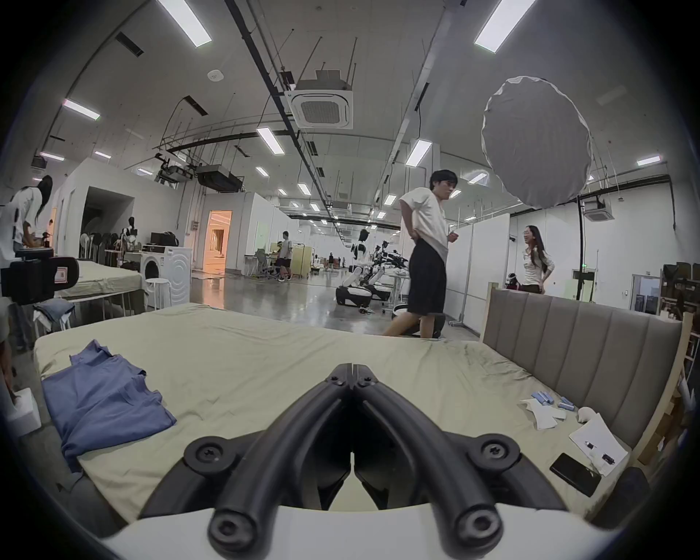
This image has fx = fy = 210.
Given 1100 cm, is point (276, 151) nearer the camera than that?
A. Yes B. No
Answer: A
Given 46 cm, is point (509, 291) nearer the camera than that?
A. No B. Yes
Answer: A
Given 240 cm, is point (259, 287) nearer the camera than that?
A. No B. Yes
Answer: A
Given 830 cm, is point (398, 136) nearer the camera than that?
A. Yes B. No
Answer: A
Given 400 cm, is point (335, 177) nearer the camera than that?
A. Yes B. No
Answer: B
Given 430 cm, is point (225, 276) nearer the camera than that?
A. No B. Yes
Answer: A
